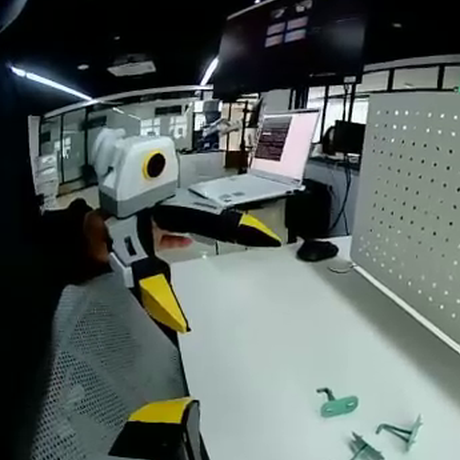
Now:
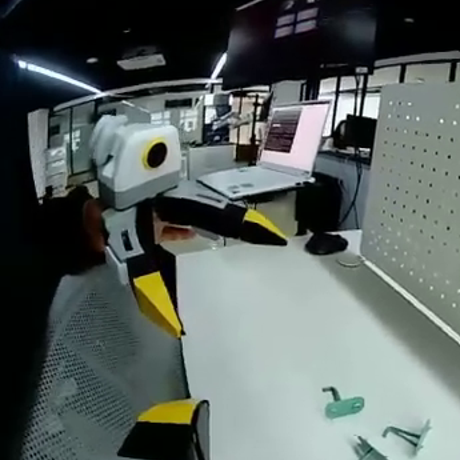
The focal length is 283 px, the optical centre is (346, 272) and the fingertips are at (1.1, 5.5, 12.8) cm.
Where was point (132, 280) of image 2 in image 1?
[138, 282]
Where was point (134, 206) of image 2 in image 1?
[134, 214]
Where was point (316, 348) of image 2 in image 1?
[310, 351]
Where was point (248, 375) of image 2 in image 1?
[245, 377]
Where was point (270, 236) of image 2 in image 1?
[266, 239]
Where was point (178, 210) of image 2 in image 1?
[176, 217]
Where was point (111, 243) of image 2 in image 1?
[115, 249]
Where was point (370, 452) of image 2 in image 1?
[364, 448]
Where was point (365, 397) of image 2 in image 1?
[358, 396]
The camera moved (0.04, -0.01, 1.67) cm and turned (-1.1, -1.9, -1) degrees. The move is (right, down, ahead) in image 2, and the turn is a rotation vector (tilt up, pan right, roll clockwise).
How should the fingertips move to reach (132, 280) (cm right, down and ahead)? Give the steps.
Same point in image 1: (138, 282)
Lens distortion: too large to triangulate
Estimated depth ~ 15.0 cm
Right of the camera ~ -14.4 cm
Down from the camera ~ 0.6 cm
From the fingertips = (right, down, depth) - fingertips = (-14.4, 0.6, 15.0) - (1.1, 5.5, 12.8) = (-15.5, -4.9, 2.2) cm
Between the fingers? no
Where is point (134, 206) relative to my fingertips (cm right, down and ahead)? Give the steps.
Same point in image 1: (134, 214)
Lens distortion: too large to triangulate
Estimated depth ~ 19.0 cm
Right of the camera ~ -18.6 cm
Down from the camera ~ -5.8 cm
From the fingertips = (right, down, depth) - fingertips = (-18.6, -5.8, 19.0) - (1.1, 5.5, 12.8) = (-19.7, -11.3, 6.2) cm
Between the fingers? no
